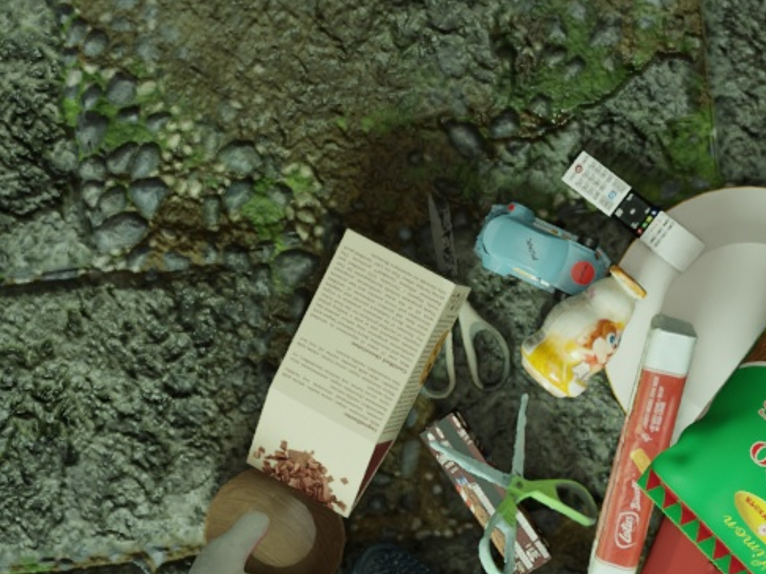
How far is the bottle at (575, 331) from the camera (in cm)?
114.3
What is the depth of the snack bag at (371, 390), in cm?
114.7
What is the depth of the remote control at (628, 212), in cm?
114.4
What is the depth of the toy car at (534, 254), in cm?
115.4
